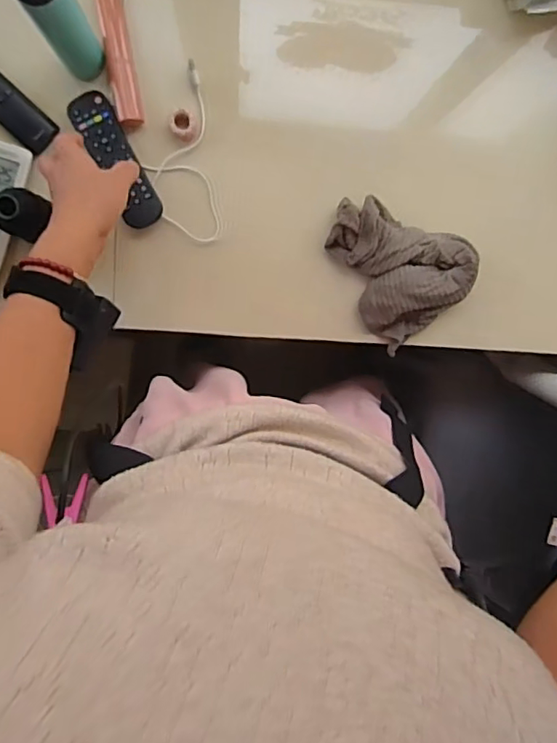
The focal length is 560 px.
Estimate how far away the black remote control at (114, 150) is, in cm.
60.5
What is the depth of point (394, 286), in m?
0.607
